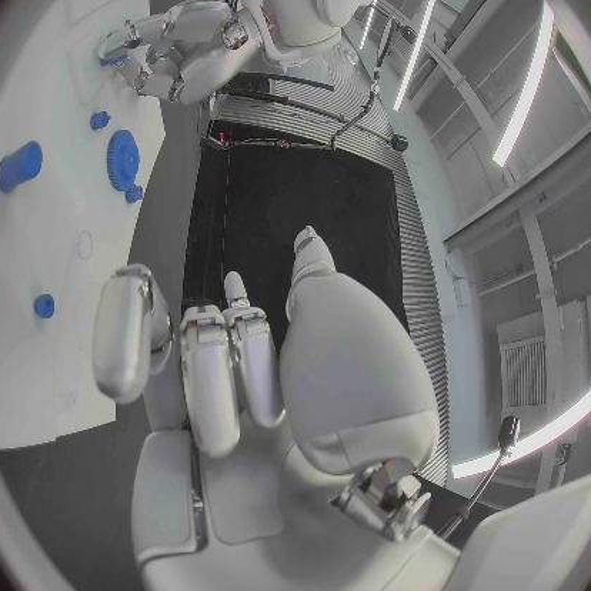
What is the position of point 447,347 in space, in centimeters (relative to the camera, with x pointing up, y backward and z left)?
(-39.0, -139.4, -136.3)

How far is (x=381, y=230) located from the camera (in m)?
1.213

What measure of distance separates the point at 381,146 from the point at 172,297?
186.6 cm

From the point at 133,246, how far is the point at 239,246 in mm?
642

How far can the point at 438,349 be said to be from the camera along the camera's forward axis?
1337mm

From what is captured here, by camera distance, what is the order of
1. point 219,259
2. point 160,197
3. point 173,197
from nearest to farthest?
point 160,197 < point 173,197 < point 219,259

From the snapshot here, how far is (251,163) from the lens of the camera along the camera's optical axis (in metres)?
0.913

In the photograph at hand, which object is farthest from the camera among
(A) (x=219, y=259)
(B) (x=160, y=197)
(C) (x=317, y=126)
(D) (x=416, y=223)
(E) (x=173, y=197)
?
(D) (x=416, y=223)

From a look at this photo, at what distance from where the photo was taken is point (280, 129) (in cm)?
97.5

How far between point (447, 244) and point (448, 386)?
1.169m

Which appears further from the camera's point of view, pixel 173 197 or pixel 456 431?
pixel 456 431

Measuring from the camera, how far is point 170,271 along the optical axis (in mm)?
404

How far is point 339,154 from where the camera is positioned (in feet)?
3.700

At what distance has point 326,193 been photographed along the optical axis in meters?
1.059

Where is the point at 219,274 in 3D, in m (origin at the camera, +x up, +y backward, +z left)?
(0.072, -0.815, 0.339)

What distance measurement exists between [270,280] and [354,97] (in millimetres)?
1977

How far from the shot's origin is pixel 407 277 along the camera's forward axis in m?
1.330

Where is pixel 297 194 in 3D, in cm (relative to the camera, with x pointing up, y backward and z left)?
(43.8, -99.1, -1.1)

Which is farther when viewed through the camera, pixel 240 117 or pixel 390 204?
pixel 390 204

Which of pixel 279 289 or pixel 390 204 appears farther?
pixel 390 204

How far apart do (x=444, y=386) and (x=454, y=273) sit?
36.66 inches

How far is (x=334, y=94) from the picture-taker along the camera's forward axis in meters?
1.482

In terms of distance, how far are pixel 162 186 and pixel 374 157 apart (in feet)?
5.337
